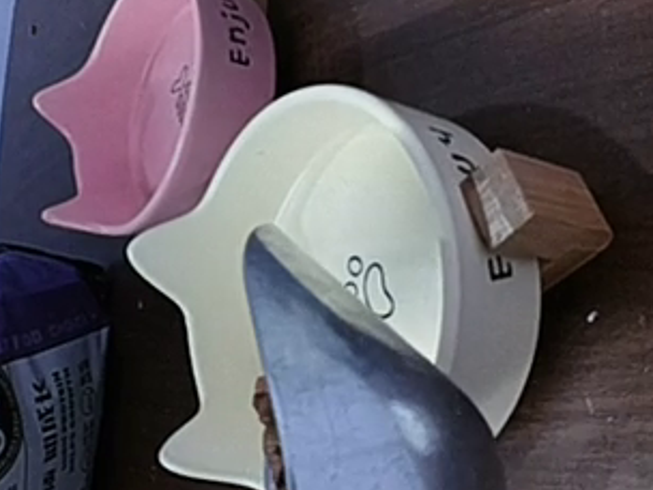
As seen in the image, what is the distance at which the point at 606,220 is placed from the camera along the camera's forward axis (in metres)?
0.197

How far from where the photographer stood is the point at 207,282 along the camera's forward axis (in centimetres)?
26.2

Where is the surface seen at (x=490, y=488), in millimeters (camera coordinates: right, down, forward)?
(24, 35, 98)

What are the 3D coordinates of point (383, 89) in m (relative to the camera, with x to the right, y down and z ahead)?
(0.022, -0.059, 0.272)

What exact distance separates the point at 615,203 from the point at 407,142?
0.063 m

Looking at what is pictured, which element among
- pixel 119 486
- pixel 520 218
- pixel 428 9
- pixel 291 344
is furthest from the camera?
pixel 119 486

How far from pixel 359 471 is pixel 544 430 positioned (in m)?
0.131

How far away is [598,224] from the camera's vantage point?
0.184m

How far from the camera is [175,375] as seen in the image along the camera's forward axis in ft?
1.228

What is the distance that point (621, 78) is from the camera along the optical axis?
0.195 m

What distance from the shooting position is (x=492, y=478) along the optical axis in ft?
0.325

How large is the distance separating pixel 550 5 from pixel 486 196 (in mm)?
83

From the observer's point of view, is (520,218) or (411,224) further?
(411,224)

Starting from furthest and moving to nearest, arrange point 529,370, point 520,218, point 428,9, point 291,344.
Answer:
point 428,9
point 529,370
point 520,218
point 291,344

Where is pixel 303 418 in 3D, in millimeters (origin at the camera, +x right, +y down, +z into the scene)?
(-3, 24, 98)

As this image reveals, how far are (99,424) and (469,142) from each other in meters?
0.323

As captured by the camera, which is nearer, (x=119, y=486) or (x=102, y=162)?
(x=102, y=162)

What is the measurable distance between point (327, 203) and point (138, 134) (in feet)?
0.540

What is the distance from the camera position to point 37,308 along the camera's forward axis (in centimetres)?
37.8

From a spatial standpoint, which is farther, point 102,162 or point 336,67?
point 102,162

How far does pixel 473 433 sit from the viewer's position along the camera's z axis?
0.099 m

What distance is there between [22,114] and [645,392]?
0.621 meters

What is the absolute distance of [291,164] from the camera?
254 millimetres
